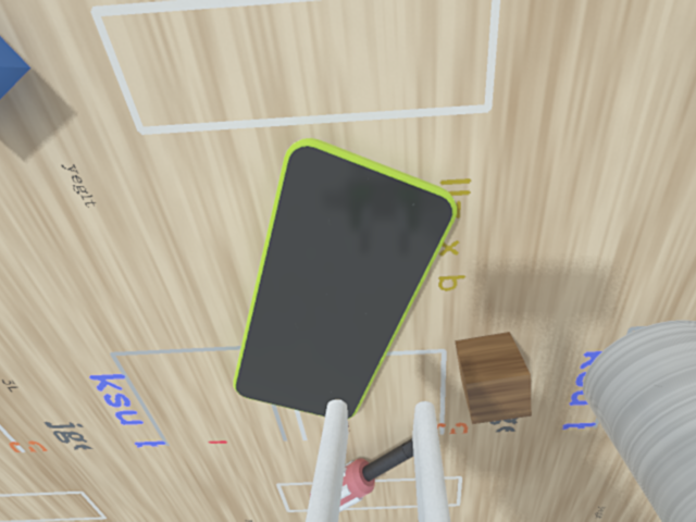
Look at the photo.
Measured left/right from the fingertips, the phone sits 0.022 meters left.
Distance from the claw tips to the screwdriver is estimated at 0.147 meters.
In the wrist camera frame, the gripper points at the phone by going up.
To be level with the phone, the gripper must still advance 0.065 meters.
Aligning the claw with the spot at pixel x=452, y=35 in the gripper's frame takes 0.025 meters right and 0.107 meters up.
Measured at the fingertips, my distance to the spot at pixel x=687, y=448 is 0.132 meters.
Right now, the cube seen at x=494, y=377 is 0.075 meters from the gripper tips.
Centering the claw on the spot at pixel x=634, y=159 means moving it 0.105 meters right and 0.065 meters up.
